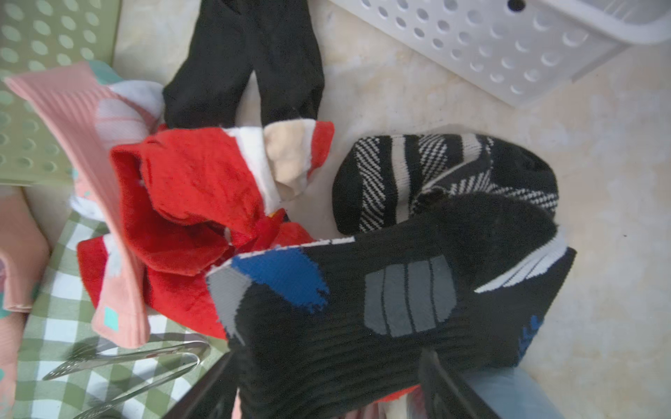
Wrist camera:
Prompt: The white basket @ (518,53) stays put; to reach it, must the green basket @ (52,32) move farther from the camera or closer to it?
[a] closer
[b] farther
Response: a

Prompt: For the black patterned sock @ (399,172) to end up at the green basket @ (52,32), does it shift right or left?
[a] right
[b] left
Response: b

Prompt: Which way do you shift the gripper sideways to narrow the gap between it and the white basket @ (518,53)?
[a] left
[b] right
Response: b

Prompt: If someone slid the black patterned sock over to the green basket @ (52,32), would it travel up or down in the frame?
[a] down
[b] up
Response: b

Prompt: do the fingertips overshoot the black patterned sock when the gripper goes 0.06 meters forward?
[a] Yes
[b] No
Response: b

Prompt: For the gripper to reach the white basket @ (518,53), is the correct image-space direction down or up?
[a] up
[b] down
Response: a

